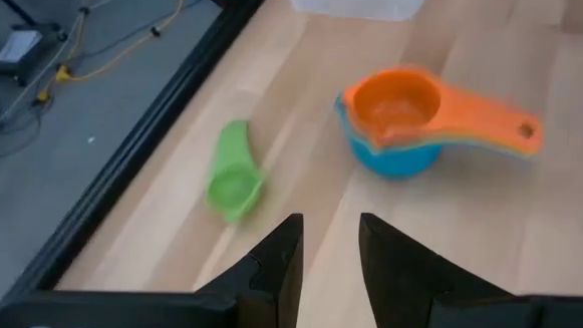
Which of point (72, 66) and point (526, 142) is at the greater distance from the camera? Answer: Point (72, 66)
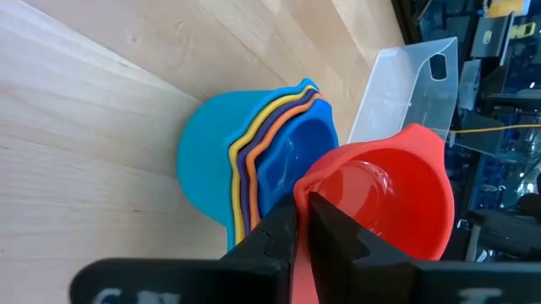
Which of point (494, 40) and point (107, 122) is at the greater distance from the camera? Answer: Point (494, 40)
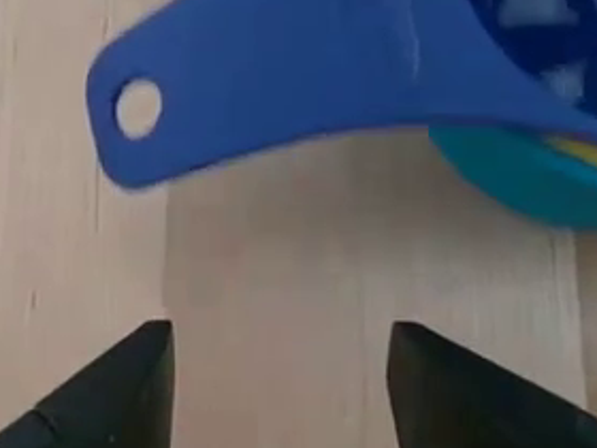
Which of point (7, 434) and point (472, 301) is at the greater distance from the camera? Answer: Point (472, 301)
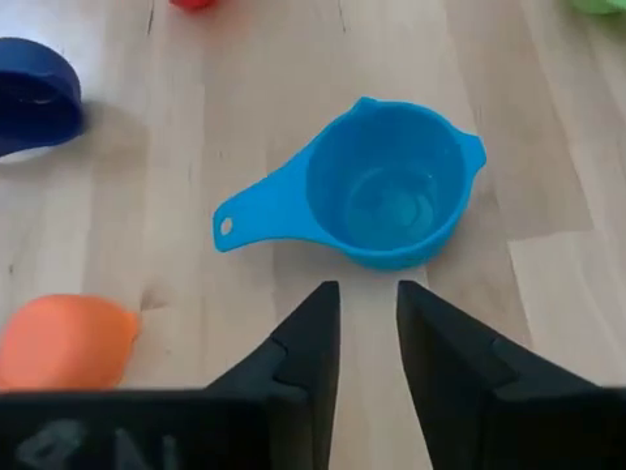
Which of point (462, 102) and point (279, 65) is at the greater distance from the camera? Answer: Point (279, 65)
